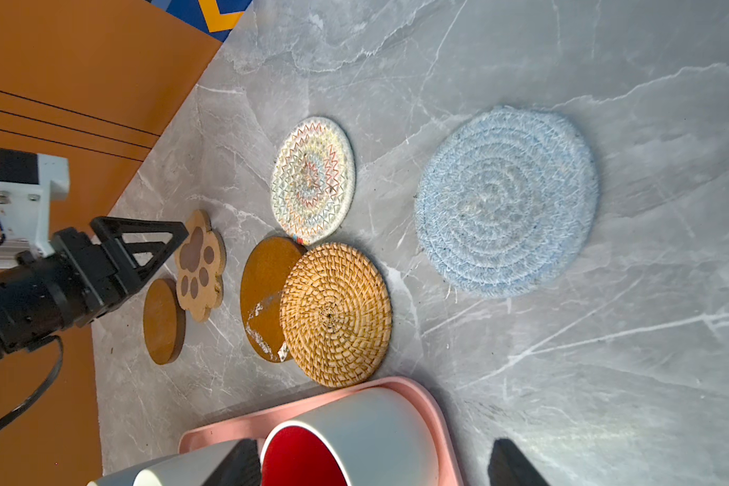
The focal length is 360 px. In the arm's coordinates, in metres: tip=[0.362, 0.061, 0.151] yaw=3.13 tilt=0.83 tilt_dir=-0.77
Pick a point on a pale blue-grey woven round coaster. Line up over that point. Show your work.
Pale blue-grey woven round coaster: pixel (509, 182)
Where the gripper would land: (527, 361)
Gap right in the picture ~ -0.005 m
Gap up in the picture ~ 0.097 m
Picture right, in the arm's axes = (cos(yaw), sin(yaw)) = (cos(3.13), sin(3.13)) = (-1.000, 0.012)
Picture up, in the arm's axes = (-sin(yaw), cos(yaw)) = (-0.012, -1.000)
Move = gap right * picture right + gap up * picture up = -0.005 * (-1.000, 0.012) + 0.097 * (-0.012, -1.000) = (0.004, -0.097) m
New position = tip + move = (0.362, 0.061) + (0.004, -0.097) = (0.366, -0.036) m
Distance to move = sqrt(0.004**2 + (-0.097)**2) = 0.097 m
Lined up already (within 0.02 m)? 0.097 >= 0.02, so no
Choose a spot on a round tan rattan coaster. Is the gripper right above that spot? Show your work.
Round tan rattan coaster: pixel (334, 305)
Where the gripper would land: (527, 361)
Gap right in the picture ~ -0.142 m
Gap up in the picture ~ 0.024 m
Picture right, in the arm's axes = (cos(yaw), sin(yaw)) = (cos(3.13), sin(3.13)) = (-1.000, 0.012)
Picture up, in the arm's axes = (-sin(yaw), cos(yaw)) = (-0.012, -1.000)
Move = gap right * picture right + gap up * picture up = -0.142 * (-1.000, 0.012) + 0.024 * (-0.012, -1.000) = (0.142, -0.026) m
New position = tip + move = (0.362, 0.061) + (0.142, -0.026) = (0.504, 0.035) m
Distance to move = sqrt(0.142**2 + (-0.026)**2) = 0.144 m
Lined up (within 0.02 m)? 0.144 >= 0.02, so no
